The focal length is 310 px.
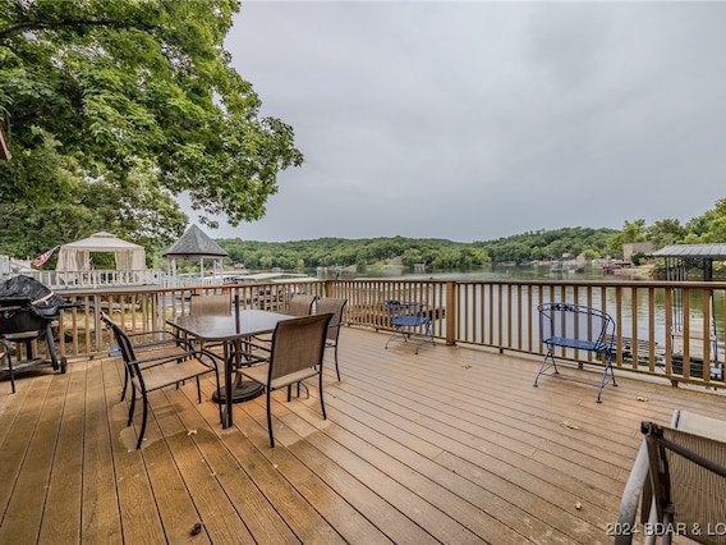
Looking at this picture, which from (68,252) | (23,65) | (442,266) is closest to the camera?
(23,65)

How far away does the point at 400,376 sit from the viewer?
11.5ft

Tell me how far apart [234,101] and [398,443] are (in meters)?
7.97

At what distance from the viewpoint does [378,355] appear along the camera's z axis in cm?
438

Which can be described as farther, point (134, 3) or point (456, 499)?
point (134, 3)

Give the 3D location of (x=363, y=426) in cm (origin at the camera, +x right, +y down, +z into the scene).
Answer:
(1, 119, 242)

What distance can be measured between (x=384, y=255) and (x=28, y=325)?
24.9 meters

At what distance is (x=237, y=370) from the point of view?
265 centimetres

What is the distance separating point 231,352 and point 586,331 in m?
3.46

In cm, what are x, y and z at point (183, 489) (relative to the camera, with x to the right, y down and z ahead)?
(-99, 120, 179)

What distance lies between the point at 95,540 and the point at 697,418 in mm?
2598

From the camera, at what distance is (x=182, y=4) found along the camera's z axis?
593cm

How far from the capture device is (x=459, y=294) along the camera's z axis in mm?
4570

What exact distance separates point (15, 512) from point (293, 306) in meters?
2.56

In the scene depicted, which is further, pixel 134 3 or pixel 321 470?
pixel 134 3

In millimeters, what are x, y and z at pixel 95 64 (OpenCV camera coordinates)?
(-4409, -3434, 5460)

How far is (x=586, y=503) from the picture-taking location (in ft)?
5.03

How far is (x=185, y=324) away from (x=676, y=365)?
10.6 m

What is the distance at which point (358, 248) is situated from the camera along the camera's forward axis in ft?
93.7

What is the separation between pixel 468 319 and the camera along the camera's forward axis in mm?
4655

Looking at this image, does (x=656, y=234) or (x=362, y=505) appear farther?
(x=656, y=234)

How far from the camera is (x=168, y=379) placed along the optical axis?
95.4 inches

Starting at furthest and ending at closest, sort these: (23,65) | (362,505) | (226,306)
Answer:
1. (23,65)
2. (226,306)
3. (362,505)
